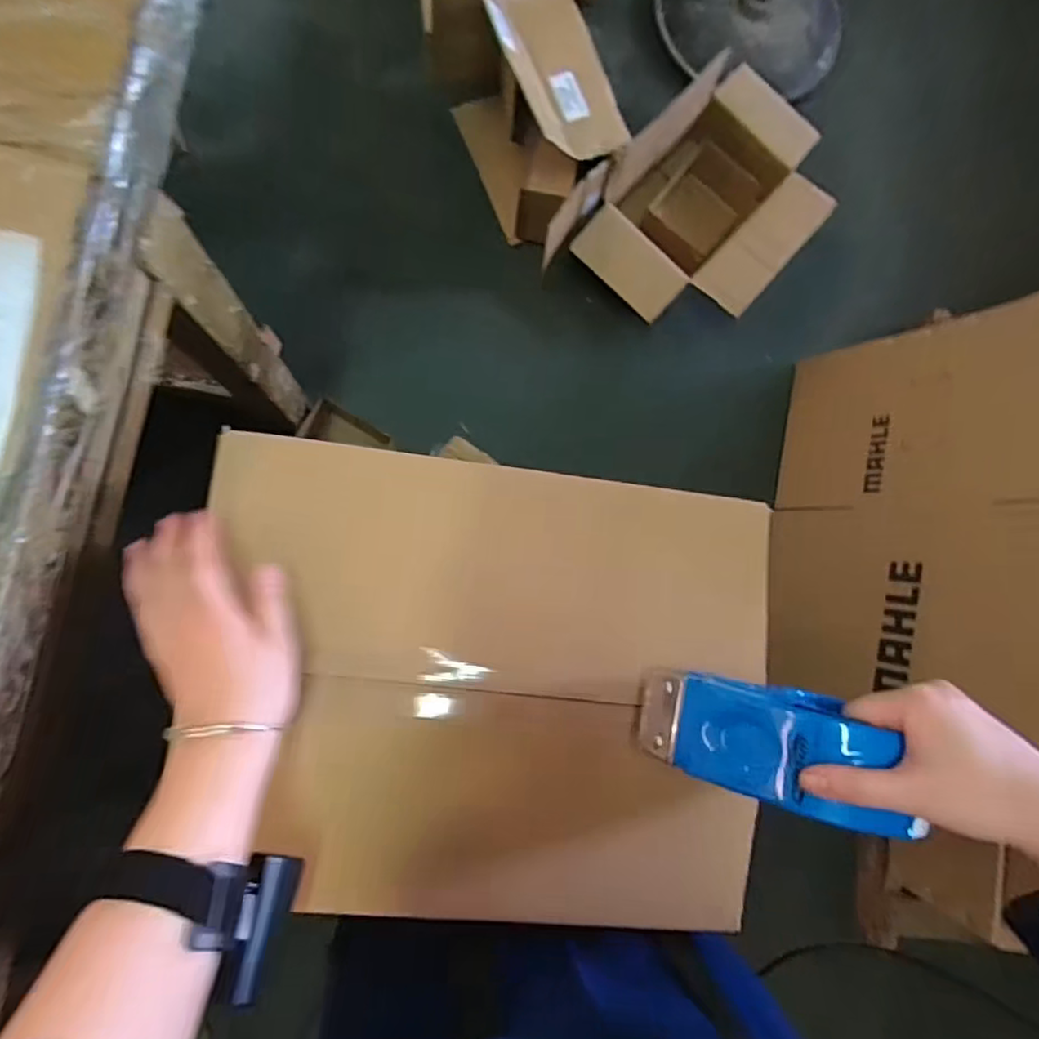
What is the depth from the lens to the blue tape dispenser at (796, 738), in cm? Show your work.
Edges: (638, 736), (929, 826)
Physical span across the view ≈ 18.5 cm
Span in pixels = √((929 - 638)² + (826 - 736)²) = 305 px
Focal length ≈ 620 px
Distance from the camera = focal length · physical span / span in pixels = 620 · 18.5 / 305 = 37.6 cm
